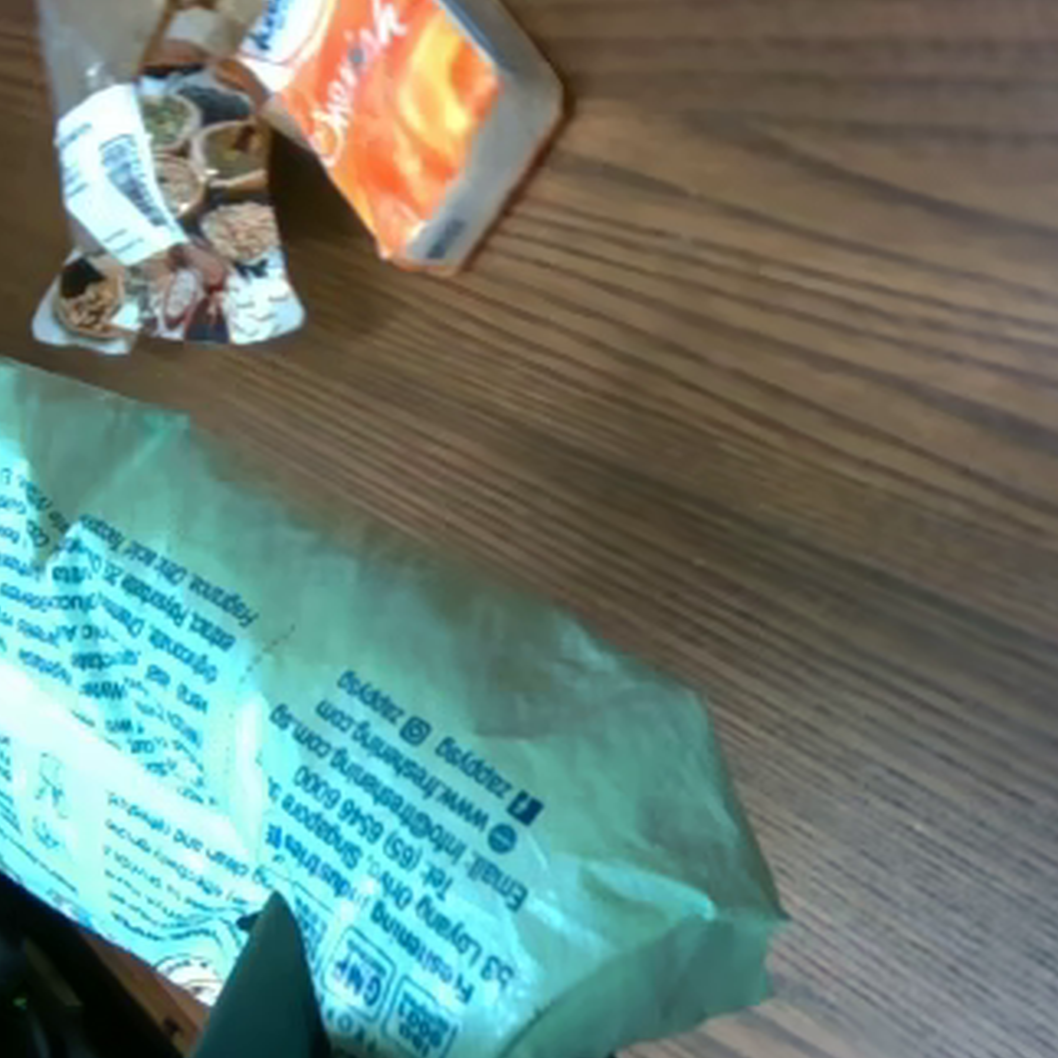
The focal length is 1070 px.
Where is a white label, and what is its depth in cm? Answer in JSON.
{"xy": [106, 152], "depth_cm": 25.6}
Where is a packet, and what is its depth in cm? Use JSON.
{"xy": [260, 709], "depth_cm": 8.1}
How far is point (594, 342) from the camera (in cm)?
23.4
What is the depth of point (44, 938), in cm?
45.0
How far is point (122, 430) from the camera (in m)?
0.102
